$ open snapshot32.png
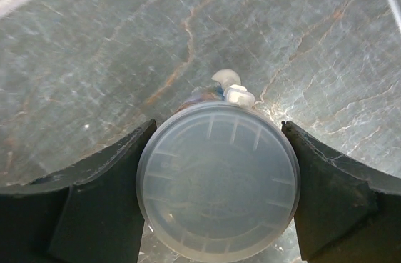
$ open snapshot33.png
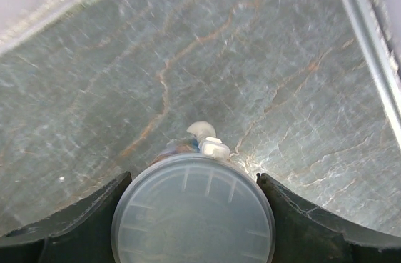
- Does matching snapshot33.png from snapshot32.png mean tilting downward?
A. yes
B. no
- B
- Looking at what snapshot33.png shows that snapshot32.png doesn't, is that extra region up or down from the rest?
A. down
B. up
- B
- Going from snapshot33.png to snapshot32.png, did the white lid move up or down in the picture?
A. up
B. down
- A
